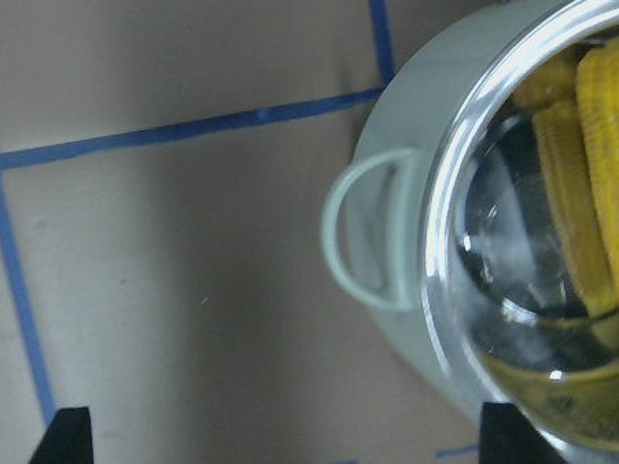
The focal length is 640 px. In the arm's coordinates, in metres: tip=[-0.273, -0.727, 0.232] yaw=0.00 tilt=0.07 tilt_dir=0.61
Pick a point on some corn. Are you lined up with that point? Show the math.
Corn: pixel (562, 161)
Where the gripper would land: (232, 257)
Offset right in the picture ≈ 0.187 m
Offset up in the picture ≈ 0.056 m
Picture right, in the arm's axes = (cos(yaw), sin(yaw)) = (cos(0.00), sin(0.00)) = (1.000, 0.000)
Picture up, in the arm's axes = (-sin(yaw), cos(yaw)) = (0.000, 1.000)
Move = offset right × picture right + offset up × picture up = 0.187 × (1.000, 0.000) + 0.056 × (0.000, 1.000) = (0.187, 0.056) m
New position = tip + move = (-0.273, -0.727) + (0.187, 0.056) = (-0.086, -0.671) m
Distance to move = √(0.187² + 0.056²) = 0.195 m
Lined up (within 0.02 m)? 0.195 ≥ 0.02, so no
